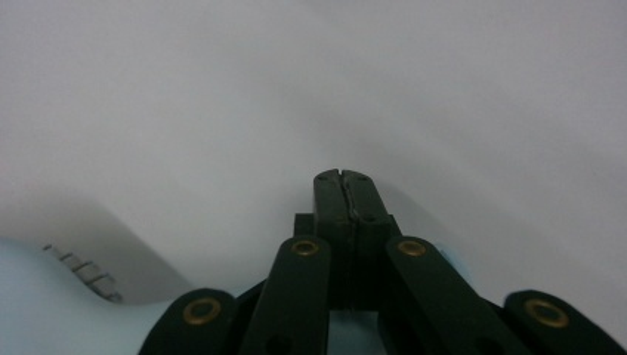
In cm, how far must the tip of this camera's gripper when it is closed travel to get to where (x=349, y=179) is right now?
2.0

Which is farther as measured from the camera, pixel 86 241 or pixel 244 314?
pixel 86 241

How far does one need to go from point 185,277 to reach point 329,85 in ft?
0.30

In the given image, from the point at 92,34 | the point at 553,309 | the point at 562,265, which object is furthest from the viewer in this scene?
the point at 92,34

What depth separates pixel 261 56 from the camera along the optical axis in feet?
0.43

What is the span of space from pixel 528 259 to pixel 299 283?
3.84 inches

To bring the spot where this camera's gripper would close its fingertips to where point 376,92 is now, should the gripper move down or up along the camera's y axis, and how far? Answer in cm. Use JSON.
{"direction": "up", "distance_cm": 4.0}

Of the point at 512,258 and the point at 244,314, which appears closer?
the point at 244,314

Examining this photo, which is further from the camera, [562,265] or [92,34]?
[92,34]

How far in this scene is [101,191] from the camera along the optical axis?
123mm

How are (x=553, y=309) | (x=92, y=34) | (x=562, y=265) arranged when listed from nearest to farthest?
(x=553, y=309) < (x=562, y=265) < (x=92, y=34)

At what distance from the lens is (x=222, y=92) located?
13.0 centimetres

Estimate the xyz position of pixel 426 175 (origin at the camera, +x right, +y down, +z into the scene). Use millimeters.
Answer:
(43, -1, 122)

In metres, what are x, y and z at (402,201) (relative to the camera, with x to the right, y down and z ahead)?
(0.034, 0.009, 0.120)

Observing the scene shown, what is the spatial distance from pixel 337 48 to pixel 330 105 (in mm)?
26

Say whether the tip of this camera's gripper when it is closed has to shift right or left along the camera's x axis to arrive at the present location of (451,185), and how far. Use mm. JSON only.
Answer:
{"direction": "right", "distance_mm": 43}

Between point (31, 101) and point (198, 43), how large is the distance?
7.2 centimetres

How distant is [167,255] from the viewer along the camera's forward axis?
0.12 m

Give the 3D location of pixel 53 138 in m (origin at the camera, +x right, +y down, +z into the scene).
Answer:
(-0.103, -0.015, 0.127)

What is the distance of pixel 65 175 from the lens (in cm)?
12.4

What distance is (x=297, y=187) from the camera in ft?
0.40

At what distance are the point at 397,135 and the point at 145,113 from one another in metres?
0.10

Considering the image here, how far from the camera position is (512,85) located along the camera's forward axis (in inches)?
5.04

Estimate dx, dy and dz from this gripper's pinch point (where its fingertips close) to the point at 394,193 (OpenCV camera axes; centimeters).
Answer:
(2.2, -0.1, 0.8)

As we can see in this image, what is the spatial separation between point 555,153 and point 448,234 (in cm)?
5.3

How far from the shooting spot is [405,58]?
0.13m

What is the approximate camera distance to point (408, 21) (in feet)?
0.44
